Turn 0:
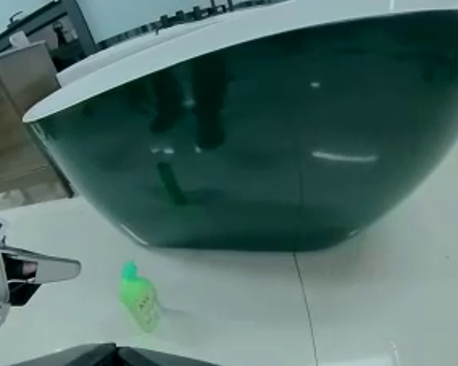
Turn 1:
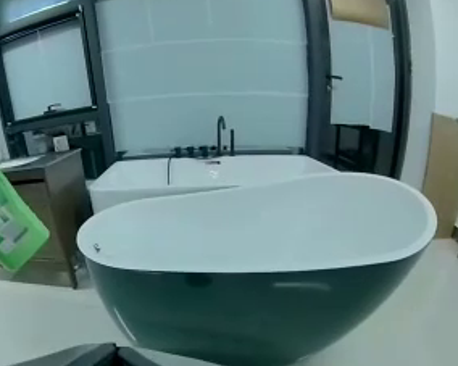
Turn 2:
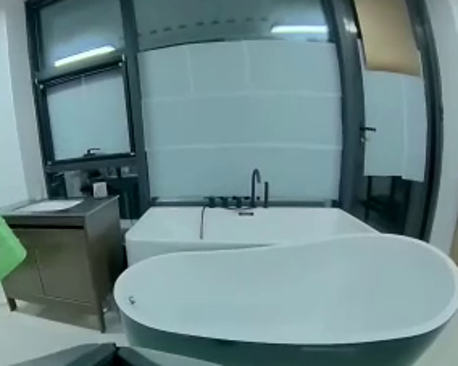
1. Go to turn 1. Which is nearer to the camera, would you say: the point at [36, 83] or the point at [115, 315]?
the point at [115, 315]
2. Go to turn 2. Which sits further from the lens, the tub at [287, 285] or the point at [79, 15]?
the point at [79, 15]
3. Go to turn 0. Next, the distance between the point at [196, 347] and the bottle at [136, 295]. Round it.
0.20 metres
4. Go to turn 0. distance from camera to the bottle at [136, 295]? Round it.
0.43 metres
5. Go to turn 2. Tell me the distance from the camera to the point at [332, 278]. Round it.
1.14 metres
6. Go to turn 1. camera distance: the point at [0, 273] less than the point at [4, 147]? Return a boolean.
true
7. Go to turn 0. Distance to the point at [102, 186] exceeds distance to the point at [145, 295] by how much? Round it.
0.07 metres
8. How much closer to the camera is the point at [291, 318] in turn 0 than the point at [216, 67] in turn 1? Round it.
1.23 metres
